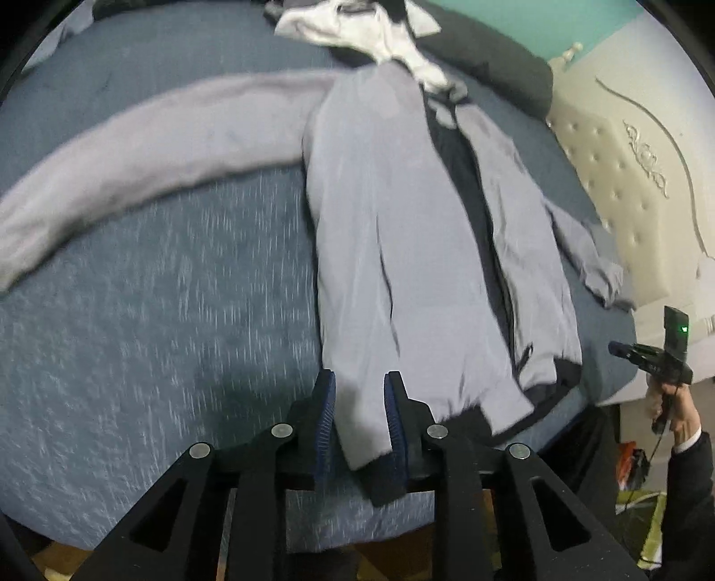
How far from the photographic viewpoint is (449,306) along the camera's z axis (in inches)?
11.51

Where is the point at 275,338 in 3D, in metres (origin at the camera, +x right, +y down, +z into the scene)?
(-0.068, 0.028, 0.217)

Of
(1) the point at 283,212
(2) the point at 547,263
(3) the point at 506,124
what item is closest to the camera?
(1) the point at 283,212

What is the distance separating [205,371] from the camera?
7.17 inches

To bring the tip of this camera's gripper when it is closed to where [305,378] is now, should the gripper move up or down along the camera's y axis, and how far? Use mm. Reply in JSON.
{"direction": "down", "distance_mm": 26}

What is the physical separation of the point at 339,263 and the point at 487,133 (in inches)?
20.04

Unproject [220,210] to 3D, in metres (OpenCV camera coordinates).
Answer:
(-0.128, -0.087, 0.224)

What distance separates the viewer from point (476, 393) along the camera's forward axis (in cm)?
26.5

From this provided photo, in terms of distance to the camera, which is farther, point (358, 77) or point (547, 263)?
point (547, 263)

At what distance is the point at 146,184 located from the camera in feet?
0.56

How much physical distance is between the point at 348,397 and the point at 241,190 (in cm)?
21.6

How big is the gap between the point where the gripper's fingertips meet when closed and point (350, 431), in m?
0.10

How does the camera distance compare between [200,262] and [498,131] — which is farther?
[498,131]

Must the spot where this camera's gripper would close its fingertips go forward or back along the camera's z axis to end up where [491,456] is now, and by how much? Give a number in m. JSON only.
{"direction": "back", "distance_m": 0.064}

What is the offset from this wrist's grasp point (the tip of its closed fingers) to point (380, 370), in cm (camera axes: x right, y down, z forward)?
(1.9, 2.2, 10.1)

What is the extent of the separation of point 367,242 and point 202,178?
0.17 meters

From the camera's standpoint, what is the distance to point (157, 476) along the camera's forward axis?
0.14 metres

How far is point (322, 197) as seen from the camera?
24.3 cm

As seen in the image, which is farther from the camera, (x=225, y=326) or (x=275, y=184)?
(x=275, y=184)

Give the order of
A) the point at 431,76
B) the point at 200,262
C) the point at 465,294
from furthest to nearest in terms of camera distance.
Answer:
the point at 431,76, the point at 465,294, the point at 200,262

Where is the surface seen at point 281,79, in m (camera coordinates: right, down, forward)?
(-0.106, -0.308, 0.274)

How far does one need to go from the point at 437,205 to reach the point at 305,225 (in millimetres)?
181

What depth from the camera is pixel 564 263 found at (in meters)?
0.51

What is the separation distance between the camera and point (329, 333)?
0.699 feet

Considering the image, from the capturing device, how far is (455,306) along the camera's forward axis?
0.30m

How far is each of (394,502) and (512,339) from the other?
9.82 inches

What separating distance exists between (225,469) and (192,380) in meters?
0.14
